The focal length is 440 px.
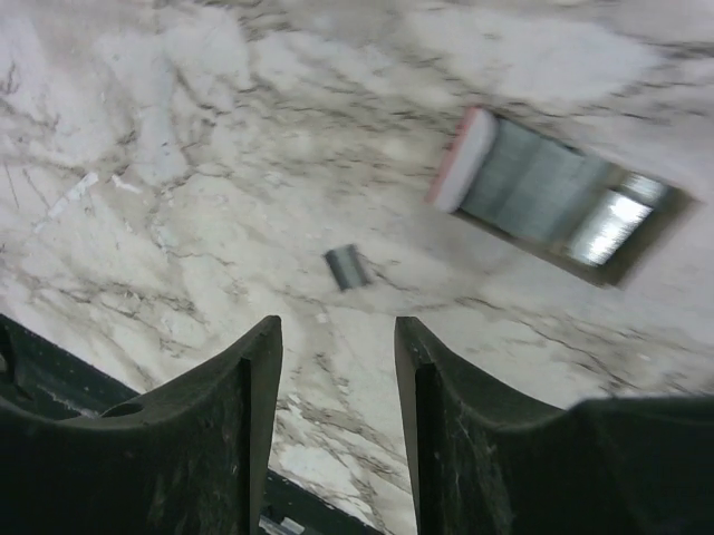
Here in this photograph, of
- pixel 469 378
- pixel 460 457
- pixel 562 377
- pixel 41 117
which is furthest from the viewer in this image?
pixel 41 117

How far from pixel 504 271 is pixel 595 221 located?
39mm

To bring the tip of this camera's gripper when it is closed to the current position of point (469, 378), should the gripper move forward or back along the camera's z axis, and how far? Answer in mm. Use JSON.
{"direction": "back", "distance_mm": 59}

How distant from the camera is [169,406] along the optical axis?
7.5cm

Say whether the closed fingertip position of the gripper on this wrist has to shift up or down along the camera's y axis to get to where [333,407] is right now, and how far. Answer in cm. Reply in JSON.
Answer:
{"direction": "down", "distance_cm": 6.1}

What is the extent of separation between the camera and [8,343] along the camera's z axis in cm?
37.9

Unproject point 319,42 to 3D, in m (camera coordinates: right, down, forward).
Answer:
(-0.015, -0.084, 0.161)

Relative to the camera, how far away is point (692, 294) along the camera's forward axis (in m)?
0.151

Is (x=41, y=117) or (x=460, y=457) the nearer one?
(x=460, y=457)

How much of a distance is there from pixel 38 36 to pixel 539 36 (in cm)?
22.8

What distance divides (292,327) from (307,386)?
4.1cm

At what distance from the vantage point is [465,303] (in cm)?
18.8

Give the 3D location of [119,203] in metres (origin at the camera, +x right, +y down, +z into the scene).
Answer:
(-0.133, -0.037, 0.242)

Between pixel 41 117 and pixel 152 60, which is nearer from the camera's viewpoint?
pixel 152 60

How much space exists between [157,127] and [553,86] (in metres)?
0.173

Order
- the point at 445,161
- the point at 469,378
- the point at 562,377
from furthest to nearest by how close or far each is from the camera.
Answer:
the point at 562,377 → the point at 445,161 → the point at 469,378

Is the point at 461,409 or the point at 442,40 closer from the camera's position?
the point at 461,409

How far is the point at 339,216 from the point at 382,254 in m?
0.025

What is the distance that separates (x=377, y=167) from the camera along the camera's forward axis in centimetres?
17.5

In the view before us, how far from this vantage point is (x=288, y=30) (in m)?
0.163

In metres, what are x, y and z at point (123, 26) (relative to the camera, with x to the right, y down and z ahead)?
(-0.103, -0.106, 0.190)

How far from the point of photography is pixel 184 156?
210 mm

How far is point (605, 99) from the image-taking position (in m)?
0.135

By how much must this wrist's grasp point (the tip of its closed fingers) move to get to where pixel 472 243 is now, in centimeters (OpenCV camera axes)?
(5.2, -2.9, 2.5)

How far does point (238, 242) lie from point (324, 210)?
5.5cm

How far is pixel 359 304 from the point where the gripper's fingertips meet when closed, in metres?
0.061

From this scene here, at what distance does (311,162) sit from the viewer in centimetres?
18.5
